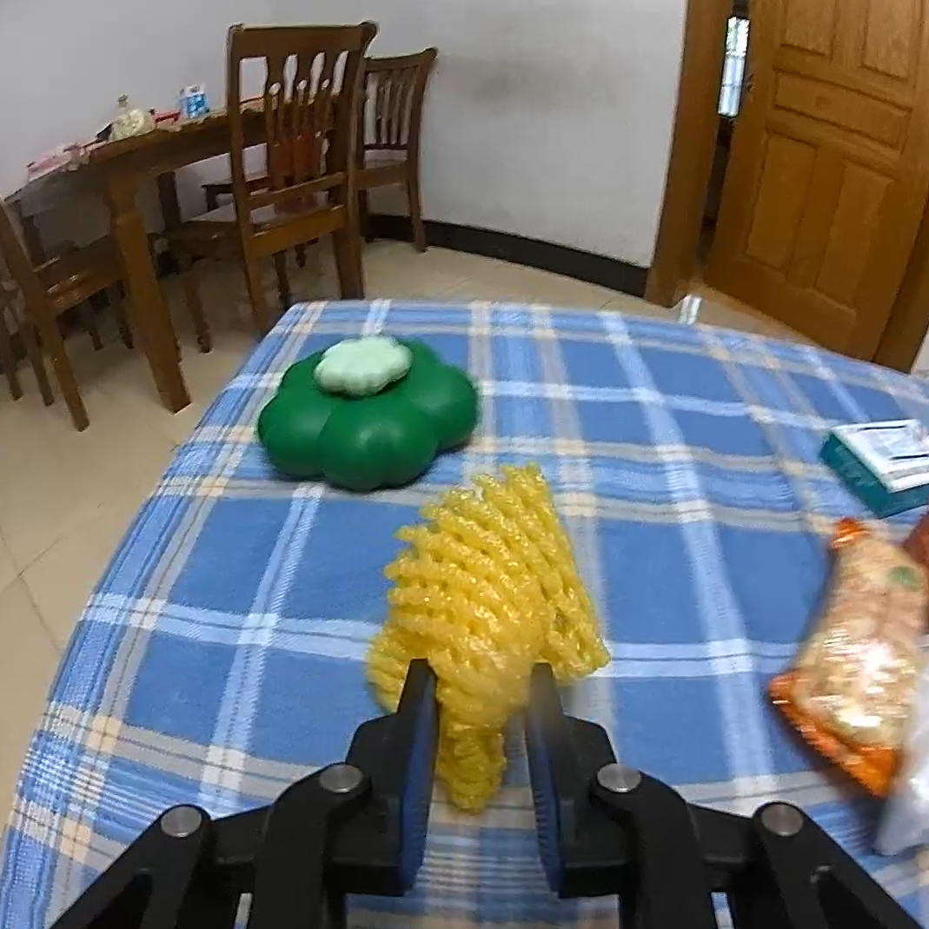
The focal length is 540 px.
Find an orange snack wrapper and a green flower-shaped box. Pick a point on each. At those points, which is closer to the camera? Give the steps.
Orange snack wrapper: at (848, 685), depth ~ 13.3 cm
Green flower-shaped box: at (385, 437), depth ~ 19.5 cm
Compare the depths: 13.3 < 19.5
Closer to the camera: orange snack wrapper
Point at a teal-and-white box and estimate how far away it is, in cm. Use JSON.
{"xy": [892, 465], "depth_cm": 20.7}
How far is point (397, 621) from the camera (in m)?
0.125
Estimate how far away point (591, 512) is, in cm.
20.2
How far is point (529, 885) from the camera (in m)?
0.114
